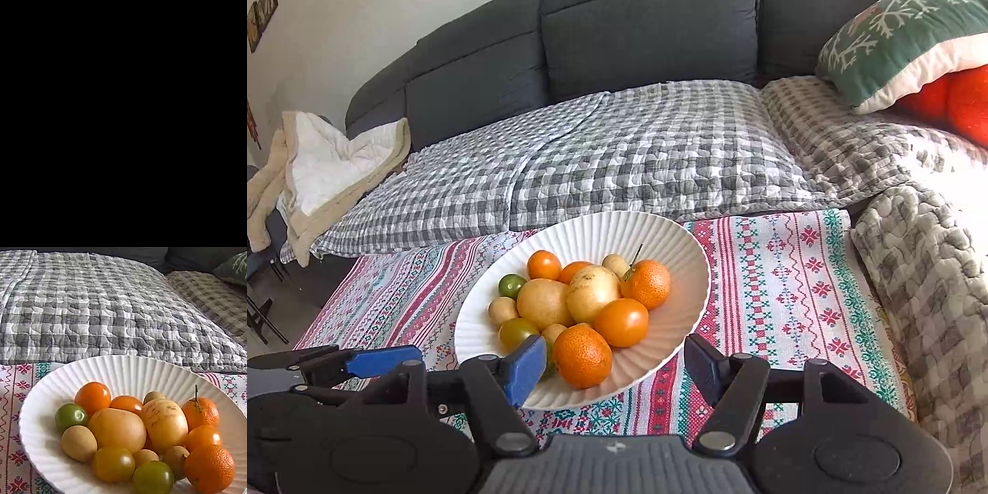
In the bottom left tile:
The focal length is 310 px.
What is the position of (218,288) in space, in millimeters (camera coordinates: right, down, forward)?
(234, -210, 718)

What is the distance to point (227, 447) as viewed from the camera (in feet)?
0.86

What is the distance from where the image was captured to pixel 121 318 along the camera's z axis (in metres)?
0.41

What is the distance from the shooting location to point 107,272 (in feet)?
2.14

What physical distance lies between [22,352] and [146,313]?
0.18 meters

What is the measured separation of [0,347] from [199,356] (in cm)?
25.6

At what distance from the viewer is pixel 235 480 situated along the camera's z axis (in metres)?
0.22

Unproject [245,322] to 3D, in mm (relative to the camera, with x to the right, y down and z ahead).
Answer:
(221, -95, 526)

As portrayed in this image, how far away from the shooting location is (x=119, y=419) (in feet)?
0.79

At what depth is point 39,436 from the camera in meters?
0.23

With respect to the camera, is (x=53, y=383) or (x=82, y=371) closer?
(x=53, y=383)

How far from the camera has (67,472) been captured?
0.21 meters

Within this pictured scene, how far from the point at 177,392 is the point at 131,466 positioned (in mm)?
132

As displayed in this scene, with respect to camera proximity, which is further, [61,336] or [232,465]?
[61,336]

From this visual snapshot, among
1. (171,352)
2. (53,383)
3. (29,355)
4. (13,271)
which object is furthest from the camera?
(13,271)

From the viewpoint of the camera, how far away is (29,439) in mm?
223

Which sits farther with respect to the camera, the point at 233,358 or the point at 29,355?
the point at 233,358

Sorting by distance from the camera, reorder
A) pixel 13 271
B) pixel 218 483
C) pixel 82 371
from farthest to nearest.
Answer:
pixel 13 271 → pixel 82 371 → pixel 218 483

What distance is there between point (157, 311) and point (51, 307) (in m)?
0.15

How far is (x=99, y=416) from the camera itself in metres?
0.24

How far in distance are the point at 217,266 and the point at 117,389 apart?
0.67 meters

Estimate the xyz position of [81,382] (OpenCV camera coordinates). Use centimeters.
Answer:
(-4.3, 1.2, 31.2)

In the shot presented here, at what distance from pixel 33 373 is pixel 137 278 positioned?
0.39m
